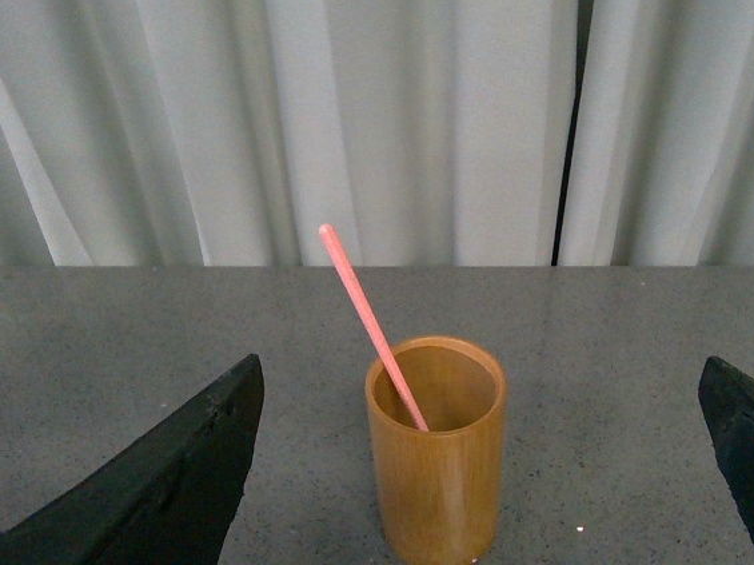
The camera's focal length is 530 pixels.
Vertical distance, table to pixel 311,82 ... 9.2 in
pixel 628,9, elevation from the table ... 11.8 in
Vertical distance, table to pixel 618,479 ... 0.0 in
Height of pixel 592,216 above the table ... 2.8 in
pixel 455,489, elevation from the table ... 3.4 in
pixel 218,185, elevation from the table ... 4.5 in
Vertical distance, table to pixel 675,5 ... 11.7 in
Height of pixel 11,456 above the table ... 0.0 in
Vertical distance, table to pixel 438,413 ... 2.8 in
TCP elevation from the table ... 11.0 in
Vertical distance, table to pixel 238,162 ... 5.5 in
